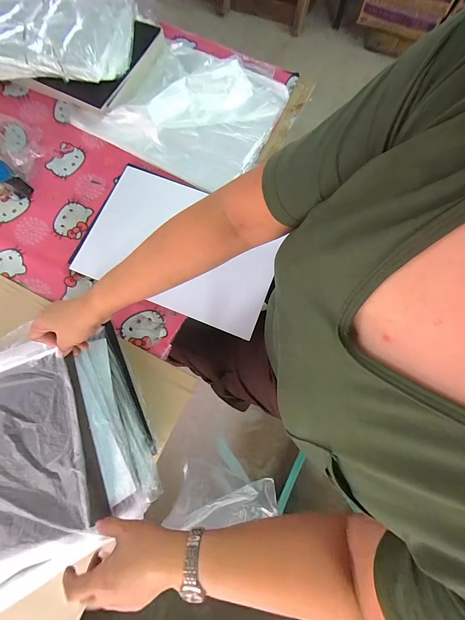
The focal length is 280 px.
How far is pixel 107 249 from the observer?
1.824 feet

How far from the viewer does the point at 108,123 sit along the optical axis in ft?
1.86

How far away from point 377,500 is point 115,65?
816 mm

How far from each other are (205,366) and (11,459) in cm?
33.1

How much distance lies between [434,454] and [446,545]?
0.05m

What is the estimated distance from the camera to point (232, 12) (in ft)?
4.58

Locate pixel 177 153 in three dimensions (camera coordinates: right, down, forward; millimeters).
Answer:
(-122, -349, 583)

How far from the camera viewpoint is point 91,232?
544mm

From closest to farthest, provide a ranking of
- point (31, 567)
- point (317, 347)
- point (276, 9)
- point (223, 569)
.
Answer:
point (317, 347) < point (223, 569) < point (31, 567) < point (276, 9)

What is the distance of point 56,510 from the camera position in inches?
16.38

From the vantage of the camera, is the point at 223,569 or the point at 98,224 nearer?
the point at 223,569

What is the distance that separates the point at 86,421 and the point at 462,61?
0.55 meters

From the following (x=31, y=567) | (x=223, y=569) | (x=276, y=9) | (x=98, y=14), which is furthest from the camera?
(x=276, y=9)

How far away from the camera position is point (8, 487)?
16.75 inches

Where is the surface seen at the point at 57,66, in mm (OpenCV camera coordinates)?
(-363, -507, 530)

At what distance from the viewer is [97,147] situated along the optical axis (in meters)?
0.59

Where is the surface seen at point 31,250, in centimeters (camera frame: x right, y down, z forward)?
(-40.8, -12.5, 55.6)

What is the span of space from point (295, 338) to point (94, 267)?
44.3 centimetres

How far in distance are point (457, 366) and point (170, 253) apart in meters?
0.29

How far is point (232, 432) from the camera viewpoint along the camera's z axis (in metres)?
1.18

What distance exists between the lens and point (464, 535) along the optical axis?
0.17 meters

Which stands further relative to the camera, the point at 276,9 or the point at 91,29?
the point at 276,9

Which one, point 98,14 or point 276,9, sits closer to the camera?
point 98,14
